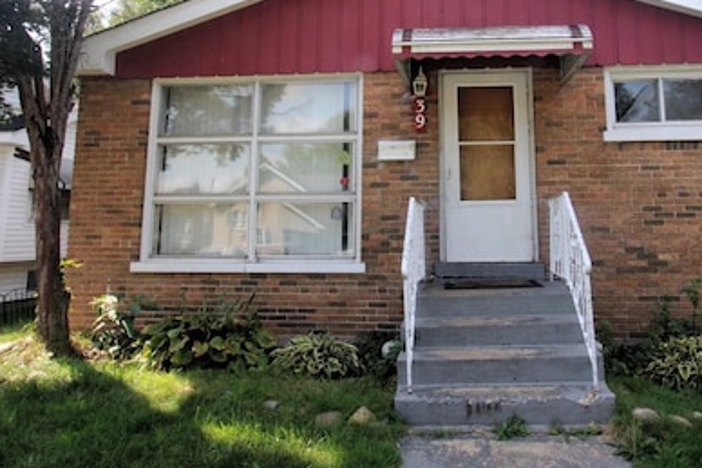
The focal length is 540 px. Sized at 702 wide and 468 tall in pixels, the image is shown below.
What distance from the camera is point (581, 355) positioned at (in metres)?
4.31

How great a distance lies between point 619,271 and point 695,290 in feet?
2.52

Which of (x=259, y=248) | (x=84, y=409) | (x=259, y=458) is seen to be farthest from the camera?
(x=259, y=248)

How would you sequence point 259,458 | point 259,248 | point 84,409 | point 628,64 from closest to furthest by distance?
point 259,458 < point 84,409 < point 628,64 < point 259,248

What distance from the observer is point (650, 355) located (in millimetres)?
4907

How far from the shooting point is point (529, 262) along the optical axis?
5.71m

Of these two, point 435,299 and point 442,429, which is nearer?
point 442,429

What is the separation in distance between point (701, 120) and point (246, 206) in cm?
526

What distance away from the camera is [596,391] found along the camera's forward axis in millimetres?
4057

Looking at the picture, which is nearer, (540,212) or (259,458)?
(259,458)

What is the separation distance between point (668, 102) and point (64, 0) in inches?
261

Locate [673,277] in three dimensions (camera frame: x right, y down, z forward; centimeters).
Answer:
(344, 47, 536)

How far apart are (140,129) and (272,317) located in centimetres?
271

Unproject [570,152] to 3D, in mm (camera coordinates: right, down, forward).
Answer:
(2426, -894, 5591)

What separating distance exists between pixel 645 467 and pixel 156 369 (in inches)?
172

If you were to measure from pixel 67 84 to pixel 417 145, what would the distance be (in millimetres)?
3818

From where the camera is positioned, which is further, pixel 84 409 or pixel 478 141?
pixel 478 141

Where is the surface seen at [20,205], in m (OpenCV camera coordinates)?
(-6.75, -0.67, 12.32)

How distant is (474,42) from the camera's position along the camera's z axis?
4.77m

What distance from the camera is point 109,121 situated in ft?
22.1

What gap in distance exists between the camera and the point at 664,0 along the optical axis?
5.19 meters

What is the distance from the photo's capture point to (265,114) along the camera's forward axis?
648 cm

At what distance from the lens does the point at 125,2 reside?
15.8 metres
